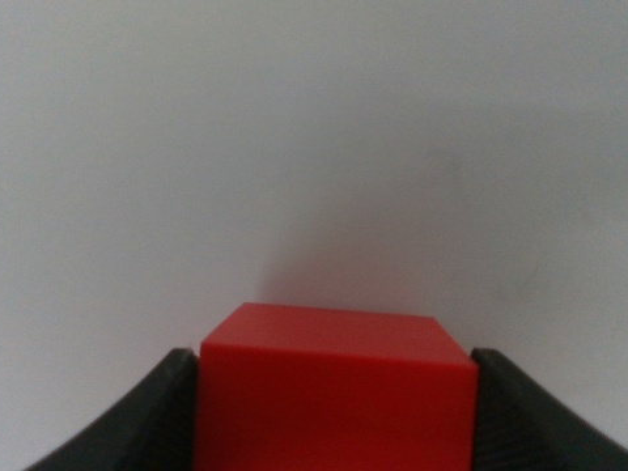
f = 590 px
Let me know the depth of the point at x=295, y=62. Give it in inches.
Depth: 6.5 in.
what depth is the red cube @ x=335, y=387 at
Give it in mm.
105 mm.
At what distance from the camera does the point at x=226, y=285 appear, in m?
Close to 0.168 m.
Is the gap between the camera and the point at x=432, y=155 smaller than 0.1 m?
nope
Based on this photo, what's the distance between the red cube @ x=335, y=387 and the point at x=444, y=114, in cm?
It's about 9.0 cm.
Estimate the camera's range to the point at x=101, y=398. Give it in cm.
Somewhere near 17.0 cm.
